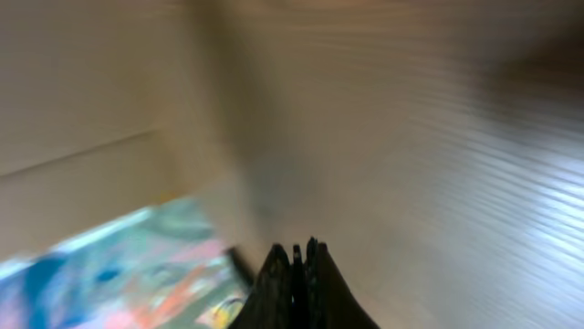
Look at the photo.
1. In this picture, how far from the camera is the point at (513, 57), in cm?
I'd say 8.8 cm.
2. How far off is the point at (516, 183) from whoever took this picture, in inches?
Depth: 3.9 in.
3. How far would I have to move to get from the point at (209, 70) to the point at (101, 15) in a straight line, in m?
Close to 0.468 m.
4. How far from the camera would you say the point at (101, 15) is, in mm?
Approximately 604 mm.
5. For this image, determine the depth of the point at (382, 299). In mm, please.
Depth: 194 mm.
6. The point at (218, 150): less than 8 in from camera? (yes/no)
no
